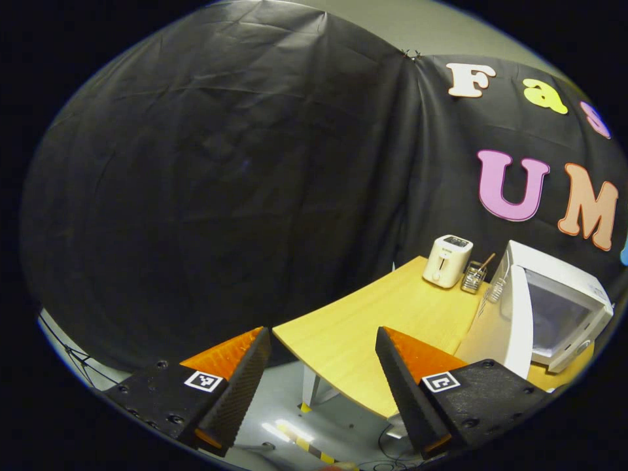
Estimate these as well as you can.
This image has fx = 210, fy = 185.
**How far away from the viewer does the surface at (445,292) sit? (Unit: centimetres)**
55 cm

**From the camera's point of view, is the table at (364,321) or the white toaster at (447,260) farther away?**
the white toaster

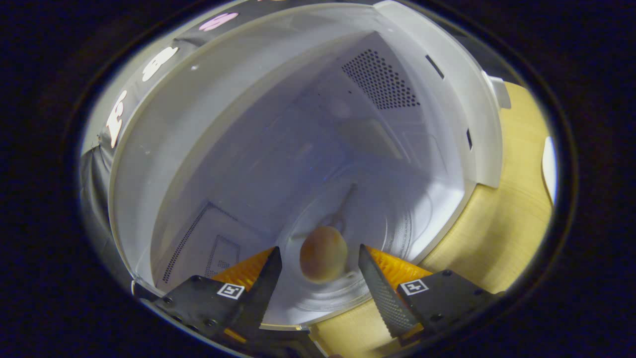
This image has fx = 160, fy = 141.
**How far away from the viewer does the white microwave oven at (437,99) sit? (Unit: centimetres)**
6 cm

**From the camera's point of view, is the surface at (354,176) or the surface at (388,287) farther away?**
the surface at (354,176)

